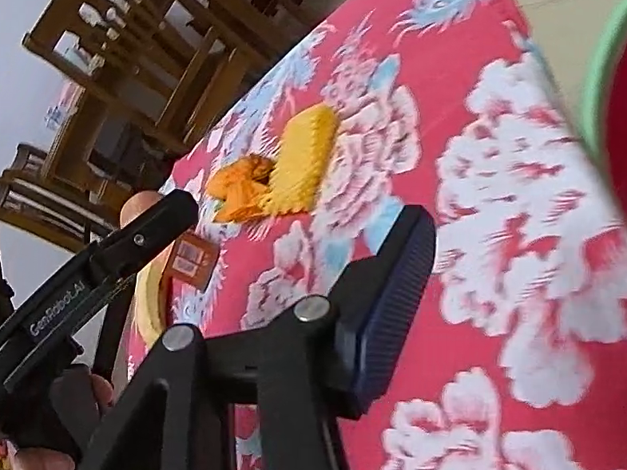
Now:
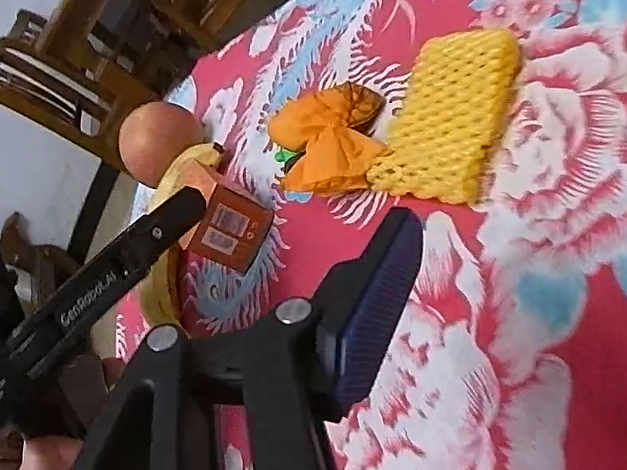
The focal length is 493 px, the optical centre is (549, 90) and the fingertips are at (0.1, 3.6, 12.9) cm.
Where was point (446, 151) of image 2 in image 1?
[292, 182]
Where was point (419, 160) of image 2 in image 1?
[281, 190]
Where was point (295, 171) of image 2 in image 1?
[221, 211]
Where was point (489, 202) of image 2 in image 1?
[316, 208]
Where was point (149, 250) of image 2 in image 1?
[123, 261]
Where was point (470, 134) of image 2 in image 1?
[303, 169]
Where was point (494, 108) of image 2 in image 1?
[317, 152]
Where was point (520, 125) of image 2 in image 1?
[334, 160]
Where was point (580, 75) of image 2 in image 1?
[364, 124]
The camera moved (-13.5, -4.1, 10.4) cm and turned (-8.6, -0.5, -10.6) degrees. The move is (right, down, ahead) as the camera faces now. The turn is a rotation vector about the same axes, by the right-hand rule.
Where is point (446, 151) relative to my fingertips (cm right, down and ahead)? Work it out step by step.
Match in image 1: (292, 182)
Lens distortion: too large to triangulate
Estimated depth: about 20.2 cm
Right of the camera = (x - centre x) * depth / focal length = (446 - 549) * 20.2 / 493 = -4.2 cm
Down from the camera = (y - centre y) * depth / focal length = (151 - 90) * 20.2 / 493 = 2.5 cm
From the fingertips = (right, down, depth) - fingertips = (-4.2, 2.5, 20.2) - (0.1, 3.6, 12.9) = (-4.3, -1.1, 7.3) cm
Would closing now pinch that exact spot? no
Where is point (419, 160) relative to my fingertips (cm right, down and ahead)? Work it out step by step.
Match in image 1: (281, 190)
Lens distortion: too large to triangulate
Estimated depth: about 20.6 cm
Right of the camera: about -5.6 cm
Down from the camera: about 3.1 cm
From the fingertips = (right, down, depth) - fingertips = (-5.6, 3.1, 20.6) - (0.1, 3.6, 12.9) = (-5.7, -0.5, 7.7) cm
Would closing now pinch that exact spot? no
